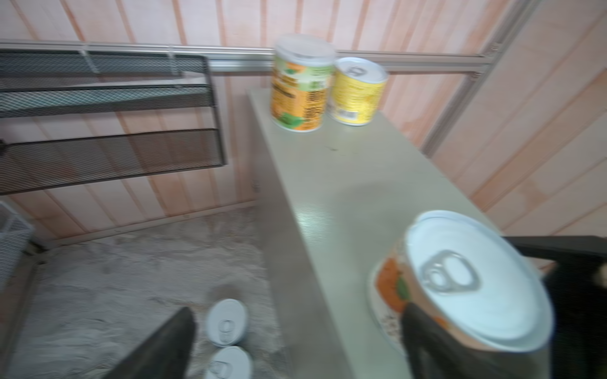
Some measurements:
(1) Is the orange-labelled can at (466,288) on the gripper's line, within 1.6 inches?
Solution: No.
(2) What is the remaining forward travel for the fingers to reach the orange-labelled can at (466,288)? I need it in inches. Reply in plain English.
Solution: Still 0.7 inches.
